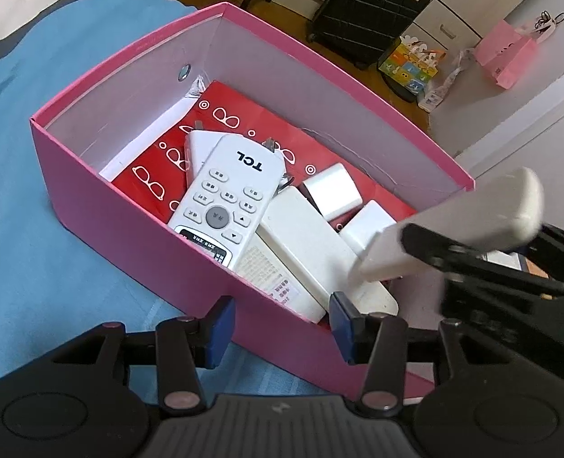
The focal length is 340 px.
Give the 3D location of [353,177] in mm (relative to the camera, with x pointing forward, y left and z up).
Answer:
(308, -66, 48)

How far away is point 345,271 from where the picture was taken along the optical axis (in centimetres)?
25.4

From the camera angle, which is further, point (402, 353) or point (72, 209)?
point (72, 209)

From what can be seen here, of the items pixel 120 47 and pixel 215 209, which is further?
pixel 120 47

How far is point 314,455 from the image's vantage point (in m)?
0.047

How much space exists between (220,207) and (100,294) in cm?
10.6

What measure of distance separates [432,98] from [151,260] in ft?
5.674

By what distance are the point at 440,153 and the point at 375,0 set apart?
1235 mm

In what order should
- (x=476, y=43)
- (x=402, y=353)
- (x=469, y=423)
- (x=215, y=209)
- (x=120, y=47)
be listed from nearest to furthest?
(x=469, y=423) → (x=402, y=353) → (x=215, y=209) → (x=120, y=47) → (x=476, y=43)

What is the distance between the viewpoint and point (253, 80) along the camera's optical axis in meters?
0.288

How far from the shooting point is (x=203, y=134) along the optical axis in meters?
0.252

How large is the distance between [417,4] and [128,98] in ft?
4.509

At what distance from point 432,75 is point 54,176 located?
1.728 meters

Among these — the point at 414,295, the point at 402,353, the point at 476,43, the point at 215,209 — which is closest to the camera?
the point at 402,353

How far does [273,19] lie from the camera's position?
1288 mm

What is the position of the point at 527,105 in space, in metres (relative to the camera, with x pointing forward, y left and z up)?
(0.938, -0.901, 0.450)

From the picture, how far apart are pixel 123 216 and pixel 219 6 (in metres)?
0.199

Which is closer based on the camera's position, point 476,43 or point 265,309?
point 265,309

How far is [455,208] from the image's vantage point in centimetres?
19.0

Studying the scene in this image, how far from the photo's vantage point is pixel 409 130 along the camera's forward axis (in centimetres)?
27.0

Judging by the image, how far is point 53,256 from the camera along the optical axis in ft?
0.660

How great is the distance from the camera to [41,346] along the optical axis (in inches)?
6.75

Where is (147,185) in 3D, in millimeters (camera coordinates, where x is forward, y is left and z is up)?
(234, 98, 32)
